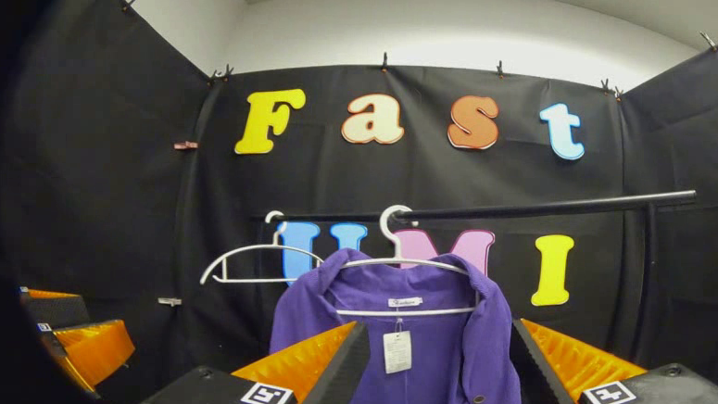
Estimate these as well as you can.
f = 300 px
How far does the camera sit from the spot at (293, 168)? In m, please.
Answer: 1.074 meters
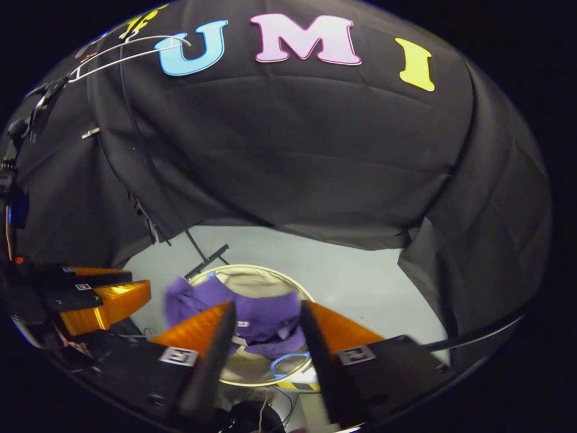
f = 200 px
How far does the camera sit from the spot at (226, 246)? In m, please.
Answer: 0.984 meters
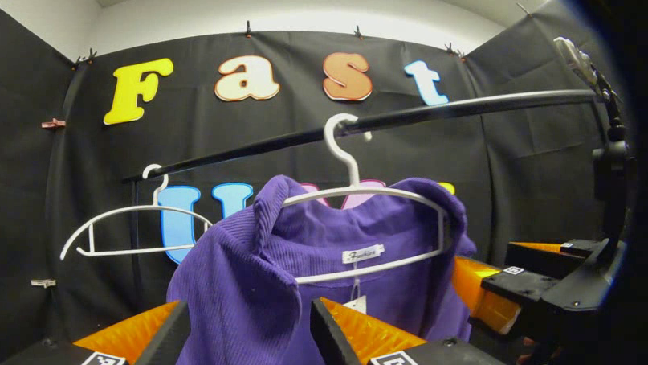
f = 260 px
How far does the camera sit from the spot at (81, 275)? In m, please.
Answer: 0.562 meters
